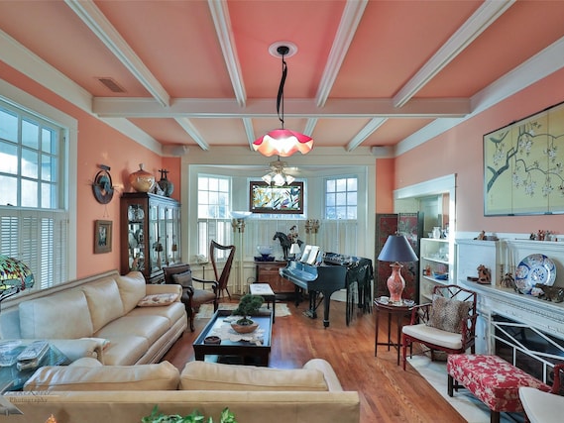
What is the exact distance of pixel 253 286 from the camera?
16.4ft

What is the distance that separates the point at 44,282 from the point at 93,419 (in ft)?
6.85

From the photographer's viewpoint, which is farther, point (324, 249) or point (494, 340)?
point (324, 249)

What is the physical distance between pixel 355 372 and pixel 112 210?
11.6ft

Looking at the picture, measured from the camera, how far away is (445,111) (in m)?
3.35

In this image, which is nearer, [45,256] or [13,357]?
[13,357]

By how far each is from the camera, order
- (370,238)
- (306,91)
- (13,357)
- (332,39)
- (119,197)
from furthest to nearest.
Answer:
1. (370,238)
2. (119,197)
3. (306,91)
4. (332,39)
5. (13,357)

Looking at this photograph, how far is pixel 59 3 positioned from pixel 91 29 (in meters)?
0.19

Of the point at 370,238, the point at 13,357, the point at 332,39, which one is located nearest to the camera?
the point at 13,357

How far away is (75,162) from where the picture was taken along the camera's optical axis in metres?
3.26

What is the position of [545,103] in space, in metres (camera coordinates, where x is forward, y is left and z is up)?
(2.39, -2.15, 0.88)

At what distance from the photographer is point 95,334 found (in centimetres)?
288

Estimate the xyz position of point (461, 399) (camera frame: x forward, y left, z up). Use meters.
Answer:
(2.52, -1.53, -1.60)

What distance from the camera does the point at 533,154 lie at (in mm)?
2491

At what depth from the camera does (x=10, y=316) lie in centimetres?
238

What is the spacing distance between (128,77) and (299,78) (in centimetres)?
167

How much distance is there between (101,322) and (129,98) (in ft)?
7.93

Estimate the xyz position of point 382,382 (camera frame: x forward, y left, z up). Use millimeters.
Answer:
(2852, -956, -1633)

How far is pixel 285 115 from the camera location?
3.41 m

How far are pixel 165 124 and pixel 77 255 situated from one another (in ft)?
6.98

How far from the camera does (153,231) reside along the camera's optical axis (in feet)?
14.6

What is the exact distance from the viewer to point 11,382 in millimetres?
1524

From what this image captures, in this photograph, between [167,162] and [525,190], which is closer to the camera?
[525,190]
